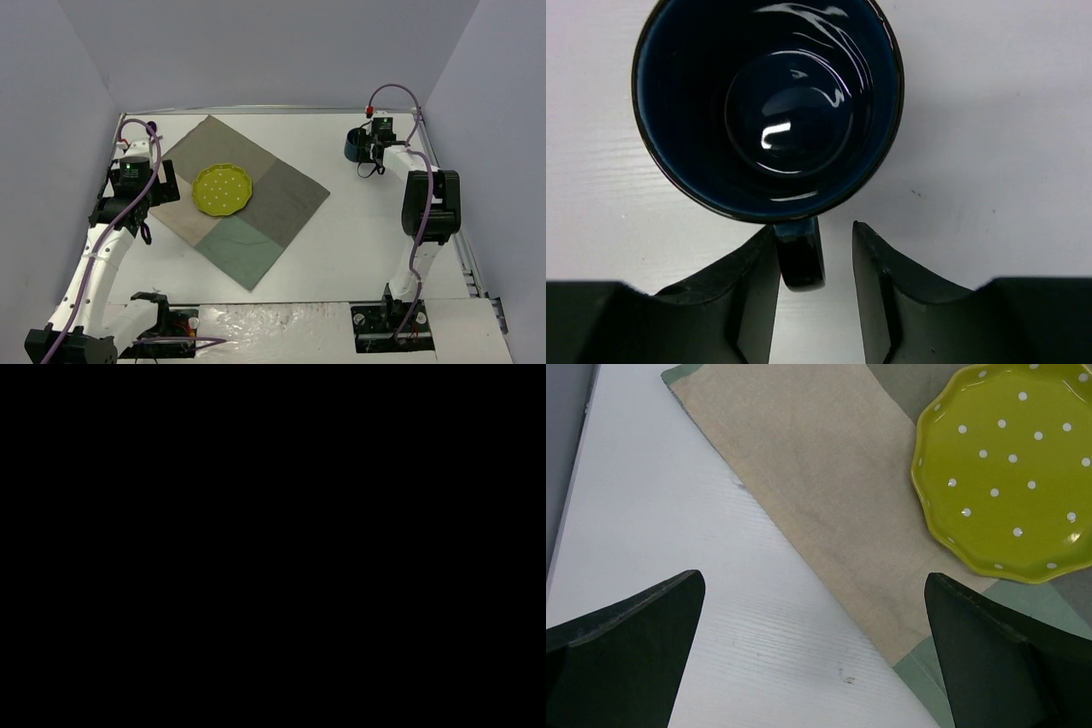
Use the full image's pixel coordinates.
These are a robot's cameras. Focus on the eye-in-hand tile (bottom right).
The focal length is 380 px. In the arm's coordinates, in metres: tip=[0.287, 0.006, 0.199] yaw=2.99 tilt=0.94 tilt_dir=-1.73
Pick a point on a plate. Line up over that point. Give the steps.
Plate: at (1028, 477)
Where the gripper would land: (821, 567)
Offset right in the image ≈ 0.182 m
Offset up in the image ≈ 0.078 m
Image right, in the arm's axes = (cos(yaw), sin(yaw)) = (cos(2.99), sin(2.99)) = (-0.989, 0.151)
Image up, in the arm's axes = (-sin(yaw), cos(yaw)) = (-0.151, -0.989)
Move = offset right × image right + offset up × image up = 0.182 × (-0.989, 0.151) + 0.078 × (-0.151, -0.989) = (-0.192, -0.050) m
Goal = tip + move = (0.287, 0.006) + (-0.192, -0.050) = (0.095, -0.044) m
Length of the move = √((-0.192)² + (-0.050)²) = 0.198 m
Lined up to begin with (within 0.02 m)? 0.198 ≥ 0.02, so no
